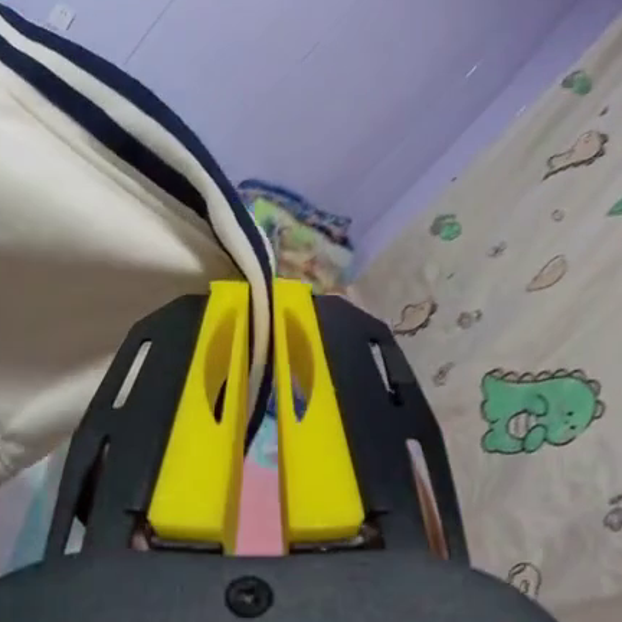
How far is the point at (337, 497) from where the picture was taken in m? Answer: 0.067
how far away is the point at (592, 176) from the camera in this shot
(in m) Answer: 0.829
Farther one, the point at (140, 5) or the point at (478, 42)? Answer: point at (478, 42)
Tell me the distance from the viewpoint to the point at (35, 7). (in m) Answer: 1.060
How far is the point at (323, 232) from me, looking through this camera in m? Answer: 1.615
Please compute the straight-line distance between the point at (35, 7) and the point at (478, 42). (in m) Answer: 1.816
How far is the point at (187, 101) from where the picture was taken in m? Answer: 1.391
